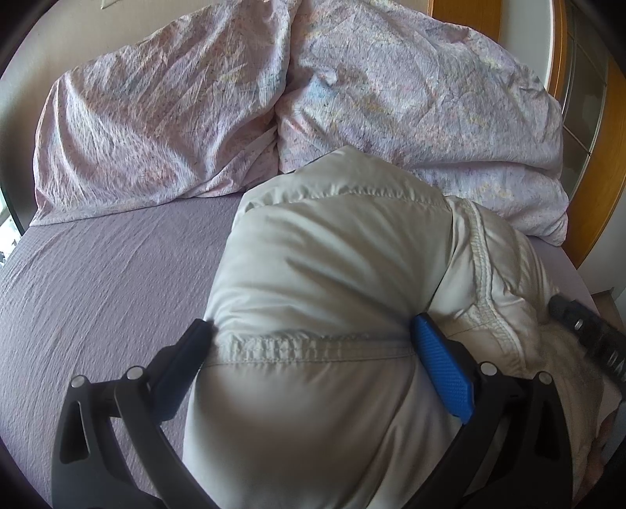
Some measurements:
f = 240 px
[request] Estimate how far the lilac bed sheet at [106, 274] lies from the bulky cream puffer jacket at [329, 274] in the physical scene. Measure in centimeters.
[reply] 25.1cm
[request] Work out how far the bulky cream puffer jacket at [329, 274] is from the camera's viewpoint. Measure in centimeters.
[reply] 9.3cm
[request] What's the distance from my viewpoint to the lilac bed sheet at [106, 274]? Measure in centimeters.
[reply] 19.0cm
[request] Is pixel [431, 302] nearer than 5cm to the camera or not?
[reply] no
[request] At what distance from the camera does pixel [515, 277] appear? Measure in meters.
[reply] 0.102m
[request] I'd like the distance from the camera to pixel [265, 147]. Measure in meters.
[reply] 0.274m
